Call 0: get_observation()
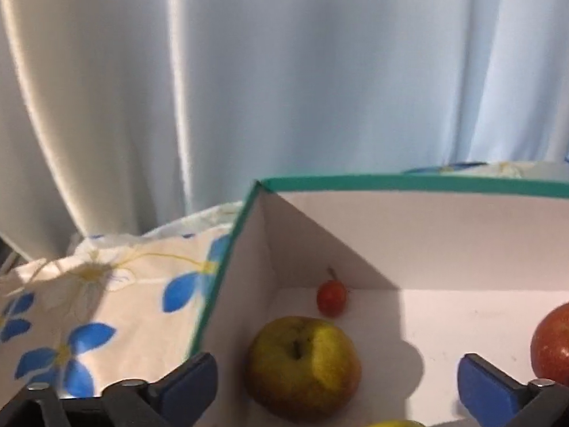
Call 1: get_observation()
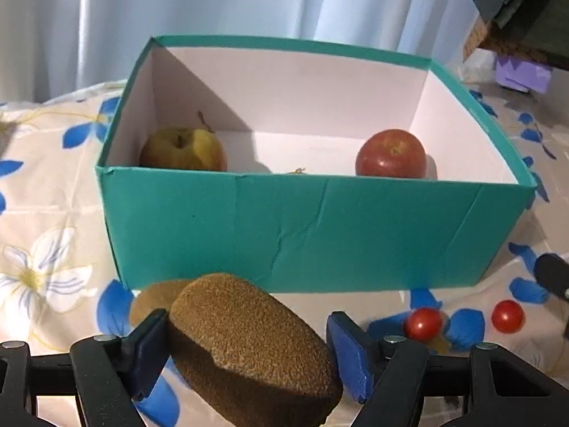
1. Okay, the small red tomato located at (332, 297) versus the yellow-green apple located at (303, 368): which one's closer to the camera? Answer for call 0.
yellow-green apple
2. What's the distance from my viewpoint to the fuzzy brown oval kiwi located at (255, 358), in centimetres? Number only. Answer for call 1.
12.1
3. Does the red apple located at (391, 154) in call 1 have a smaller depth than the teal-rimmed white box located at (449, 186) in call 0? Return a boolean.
False
